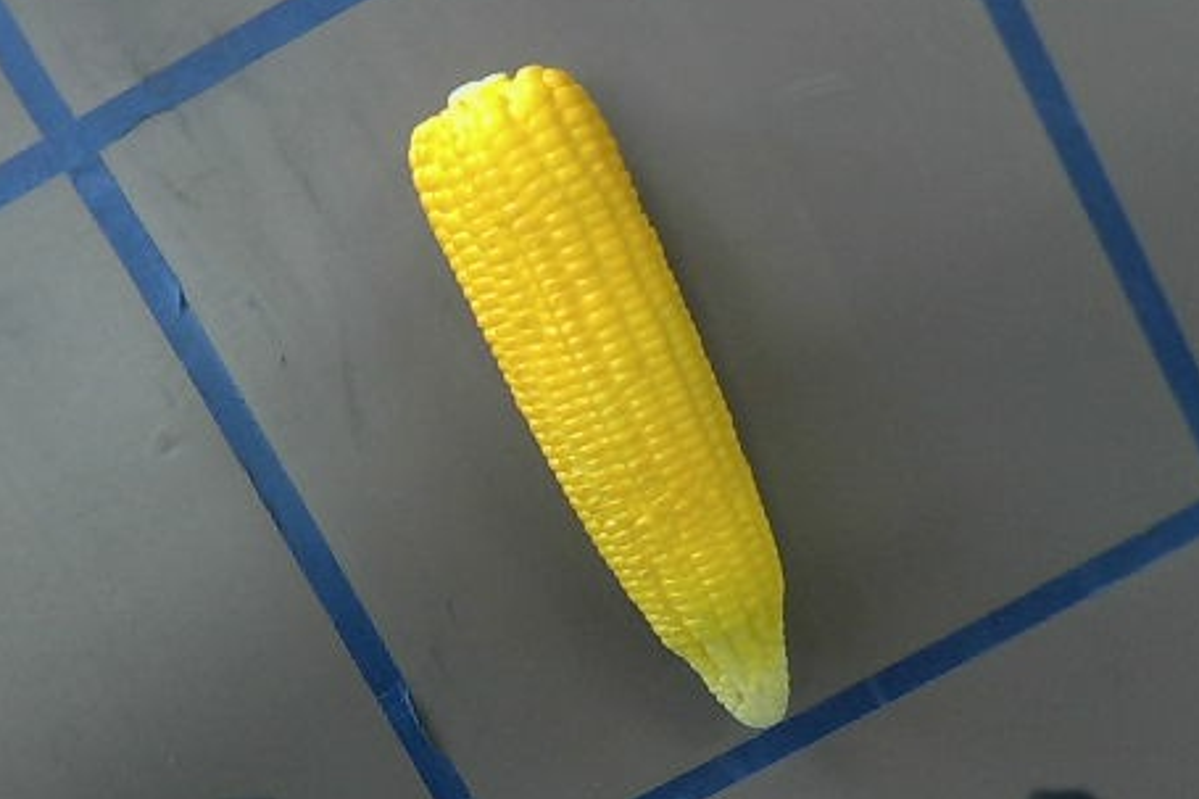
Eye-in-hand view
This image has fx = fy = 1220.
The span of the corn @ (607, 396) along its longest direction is 0.183 m.
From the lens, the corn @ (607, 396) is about 0.297 m away.
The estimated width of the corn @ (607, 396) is 0.048 m.
